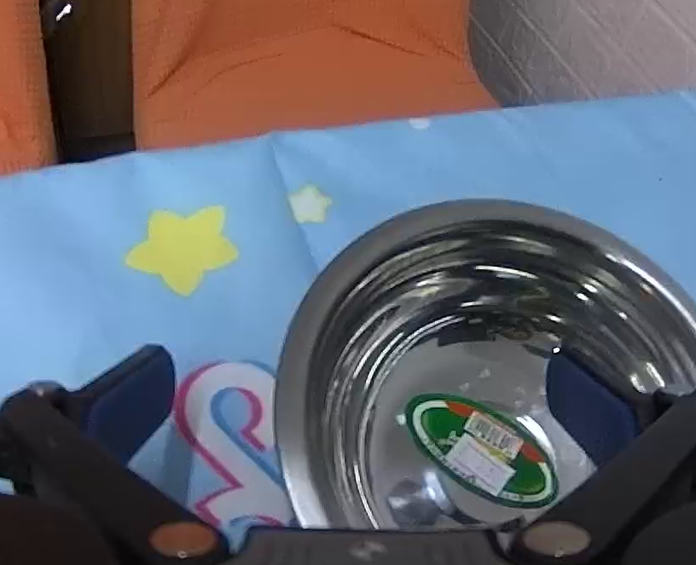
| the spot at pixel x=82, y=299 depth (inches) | 7.9 |
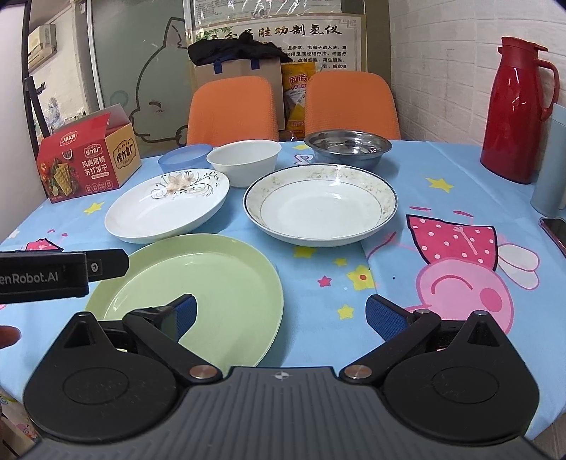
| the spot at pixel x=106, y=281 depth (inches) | 8.6 |
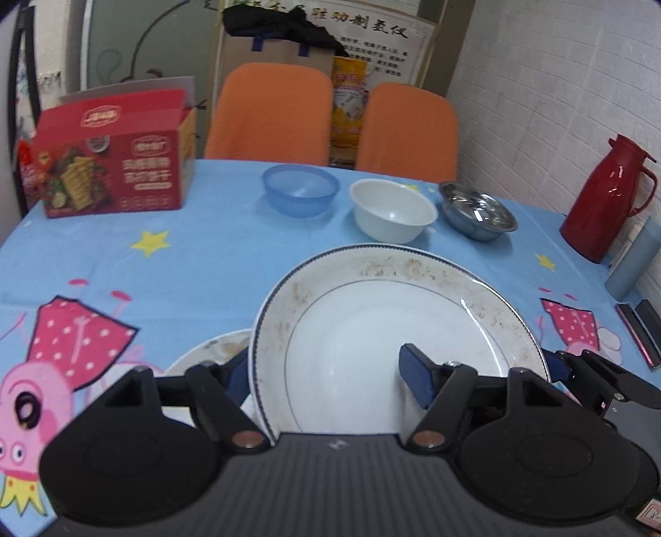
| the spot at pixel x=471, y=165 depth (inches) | 44.2 |
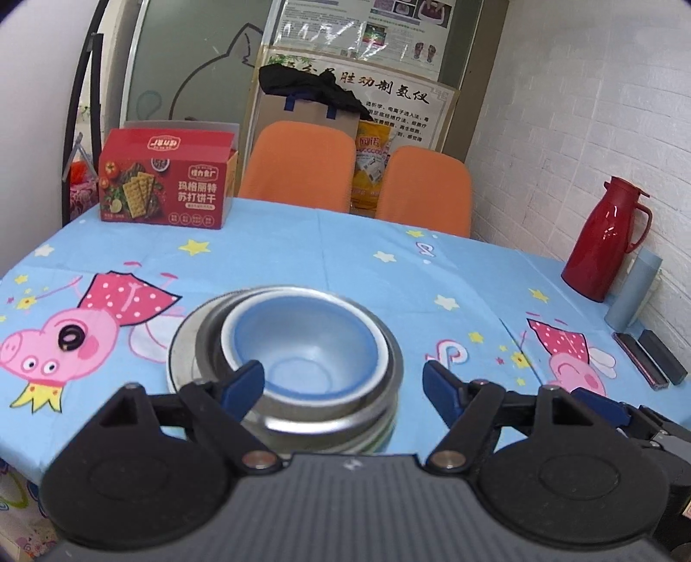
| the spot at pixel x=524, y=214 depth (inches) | 40.9 |
